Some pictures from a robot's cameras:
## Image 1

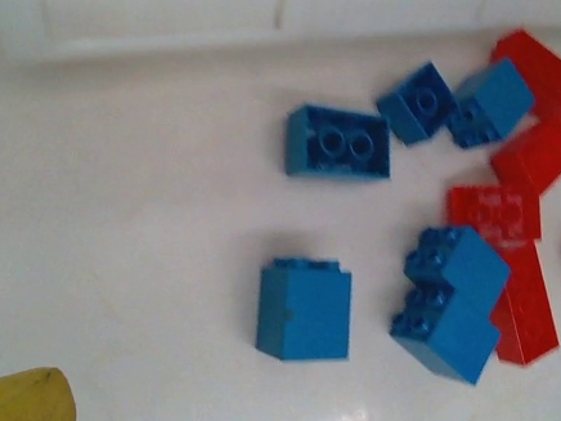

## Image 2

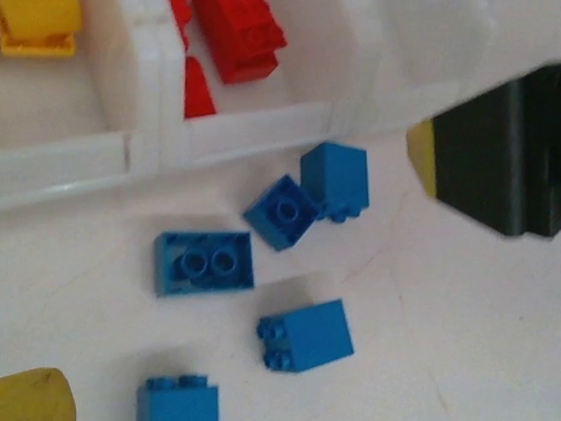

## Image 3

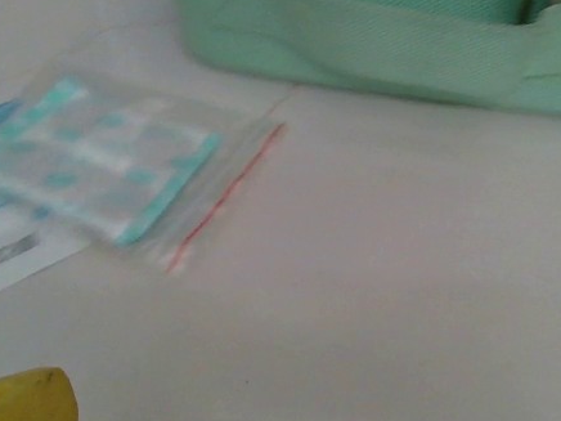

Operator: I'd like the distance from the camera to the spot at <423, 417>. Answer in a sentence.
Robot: The spot at <423, 417> has a depth from the camera of 15.2 centimeters.
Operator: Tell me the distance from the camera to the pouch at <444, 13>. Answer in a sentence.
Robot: From the lens, the pouch at <444, 13> is about 18.3 centimeters away.
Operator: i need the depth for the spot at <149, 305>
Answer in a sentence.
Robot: Looking through the camera, the spot at <149, 305> is about 18.6 centimeters away.
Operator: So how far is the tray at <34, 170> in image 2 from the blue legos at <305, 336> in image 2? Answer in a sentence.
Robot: The distance separating the tray at <34, 170> in image 2 and the blue legos at <305, 336> in image 2 is roughly 15.3 centimeters.
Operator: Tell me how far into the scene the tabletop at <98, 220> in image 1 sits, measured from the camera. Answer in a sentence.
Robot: The distance from the camera to the tabletop at <98, 220> in image 1 comes out to 21.4 centimeters.
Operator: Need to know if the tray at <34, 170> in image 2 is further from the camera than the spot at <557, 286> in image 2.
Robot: No
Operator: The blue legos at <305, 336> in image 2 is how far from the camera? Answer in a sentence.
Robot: Along the camera's viewing axis, the blue legos at <305, 336> in image 2 is 26.9 centimeters out.
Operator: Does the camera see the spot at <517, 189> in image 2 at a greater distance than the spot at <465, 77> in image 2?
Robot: No
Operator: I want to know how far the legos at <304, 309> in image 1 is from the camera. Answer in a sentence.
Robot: The depth of the legos at <304, 309> in image 1 is 21.3 centimeters.
